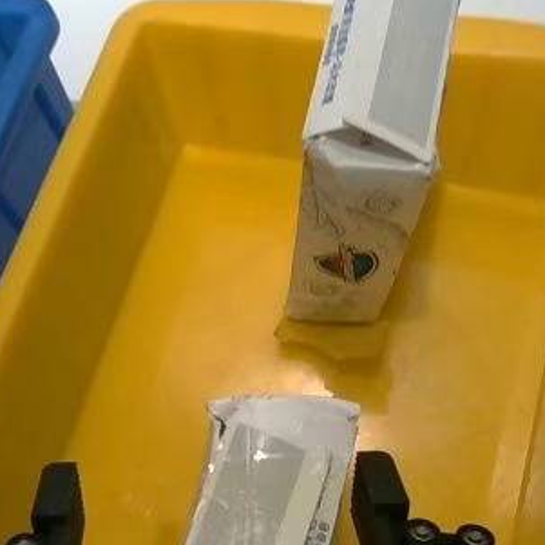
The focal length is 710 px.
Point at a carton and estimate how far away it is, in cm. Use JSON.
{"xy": [373, 111], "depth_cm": 16.7}
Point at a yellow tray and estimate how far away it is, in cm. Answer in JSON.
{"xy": [136, 308], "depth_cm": 28.4}
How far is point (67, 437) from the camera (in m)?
0.267
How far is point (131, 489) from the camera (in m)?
0.259
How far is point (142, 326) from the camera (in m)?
0.281
